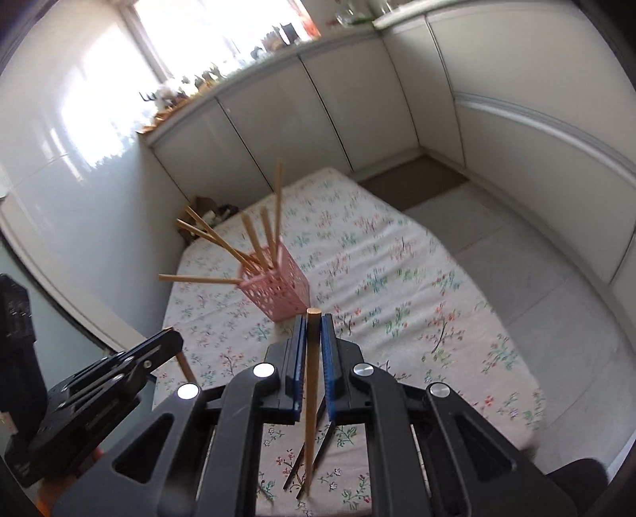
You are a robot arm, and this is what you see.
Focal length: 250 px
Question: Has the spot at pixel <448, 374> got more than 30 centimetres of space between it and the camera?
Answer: No.

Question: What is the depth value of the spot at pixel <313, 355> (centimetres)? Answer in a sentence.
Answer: The depth is 11.6 centimetres.

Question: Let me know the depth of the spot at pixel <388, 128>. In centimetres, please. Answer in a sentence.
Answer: Its depth is about 104.6 centimetres.

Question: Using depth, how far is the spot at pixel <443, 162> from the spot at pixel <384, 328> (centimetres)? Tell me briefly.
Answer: Around 107.0 centimetres, point to point.

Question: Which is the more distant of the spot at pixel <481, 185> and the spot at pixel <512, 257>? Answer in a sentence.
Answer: The farther one is the spot at pixel <481, 185>.

